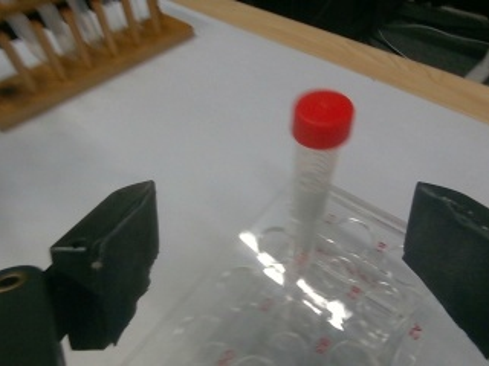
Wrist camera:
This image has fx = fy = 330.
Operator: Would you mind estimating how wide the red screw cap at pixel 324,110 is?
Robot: roughly 1.9 cm
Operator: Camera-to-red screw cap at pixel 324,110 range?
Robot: roughly 11.1 cm
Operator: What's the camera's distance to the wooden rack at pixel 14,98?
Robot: roughly 31.9 cm
